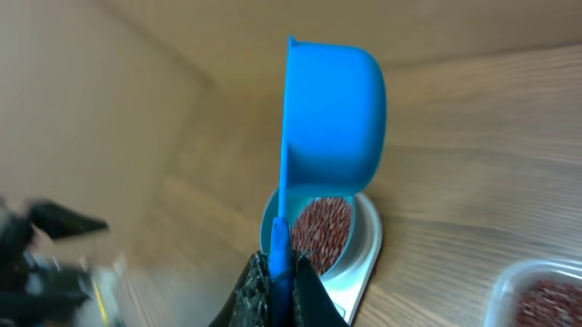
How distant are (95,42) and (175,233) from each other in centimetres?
57.5

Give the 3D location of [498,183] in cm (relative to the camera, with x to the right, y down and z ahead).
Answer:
(25.1, 2.5, 34.9)

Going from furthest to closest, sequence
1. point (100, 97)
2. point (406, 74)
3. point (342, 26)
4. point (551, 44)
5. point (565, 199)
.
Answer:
point (100, 97)
point (342, 26)
point (406, 74)
point (551, 44)
point (565, 199)

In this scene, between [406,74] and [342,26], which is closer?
[406,74]

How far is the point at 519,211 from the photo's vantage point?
1.070 ft

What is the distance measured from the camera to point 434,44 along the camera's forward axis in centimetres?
47.6

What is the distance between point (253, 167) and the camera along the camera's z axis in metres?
0.65

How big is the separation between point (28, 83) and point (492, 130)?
1010 mm

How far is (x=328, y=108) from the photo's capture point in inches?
4.85

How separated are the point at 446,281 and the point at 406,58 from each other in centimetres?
36.0

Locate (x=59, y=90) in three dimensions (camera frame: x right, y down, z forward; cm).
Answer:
(-61.9, -19.4, 78.9)

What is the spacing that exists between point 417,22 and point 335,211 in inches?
12.52

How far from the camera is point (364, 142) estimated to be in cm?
12.5

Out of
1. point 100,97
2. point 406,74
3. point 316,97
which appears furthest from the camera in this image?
point 100,97

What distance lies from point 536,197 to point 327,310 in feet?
1.23

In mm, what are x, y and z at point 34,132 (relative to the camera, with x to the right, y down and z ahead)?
(-682, -80, 782)

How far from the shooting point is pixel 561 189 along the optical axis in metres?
0.31

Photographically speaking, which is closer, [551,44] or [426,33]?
[551,44]

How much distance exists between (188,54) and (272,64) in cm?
36.7

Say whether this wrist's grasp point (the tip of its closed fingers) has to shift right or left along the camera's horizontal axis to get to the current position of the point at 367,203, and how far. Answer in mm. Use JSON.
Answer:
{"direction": "right", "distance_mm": 108}

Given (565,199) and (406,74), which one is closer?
(565,199)

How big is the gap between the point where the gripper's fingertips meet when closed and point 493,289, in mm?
327

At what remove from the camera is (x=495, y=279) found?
0.32 m

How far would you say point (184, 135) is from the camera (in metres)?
0.92

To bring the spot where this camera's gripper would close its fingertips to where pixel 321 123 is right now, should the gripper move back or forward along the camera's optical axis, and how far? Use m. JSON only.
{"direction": "forward", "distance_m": 0.028}

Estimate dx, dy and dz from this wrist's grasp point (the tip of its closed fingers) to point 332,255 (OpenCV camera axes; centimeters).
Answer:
(5.8, 8.9, 29.4)

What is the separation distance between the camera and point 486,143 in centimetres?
37.5
